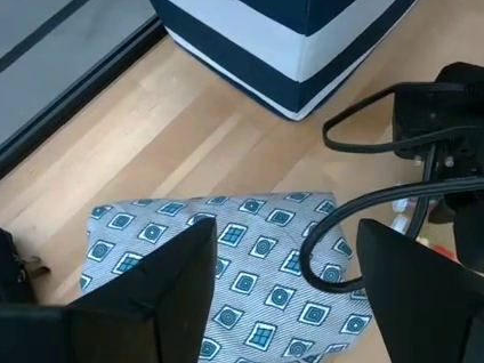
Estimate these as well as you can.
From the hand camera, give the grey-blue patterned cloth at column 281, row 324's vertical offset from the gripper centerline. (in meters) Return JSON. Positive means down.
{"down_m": 0.143}
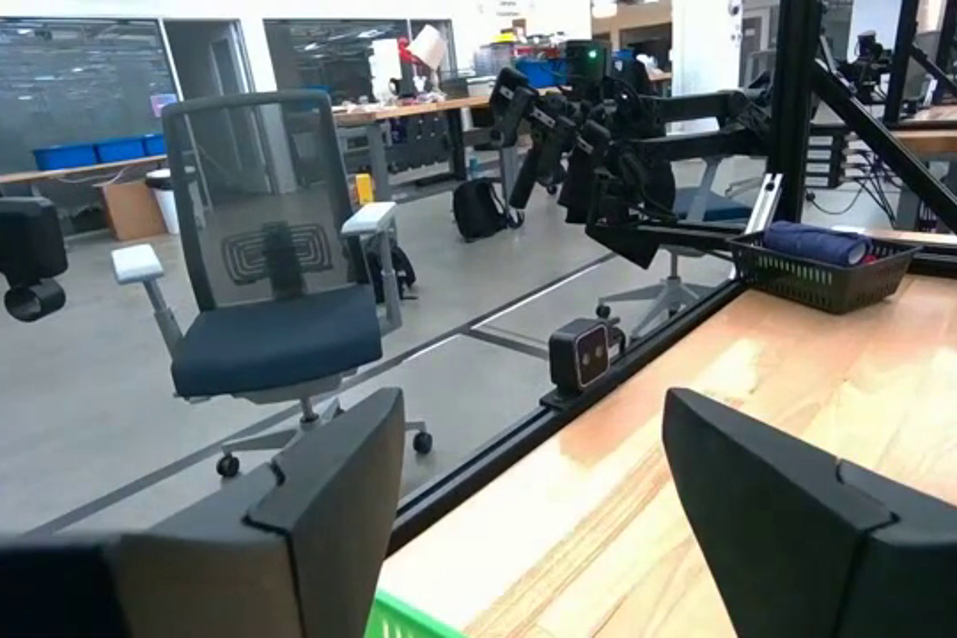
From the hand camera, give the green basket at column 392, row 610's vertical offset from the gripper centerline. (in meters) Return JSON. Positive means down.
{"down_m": 0.129}
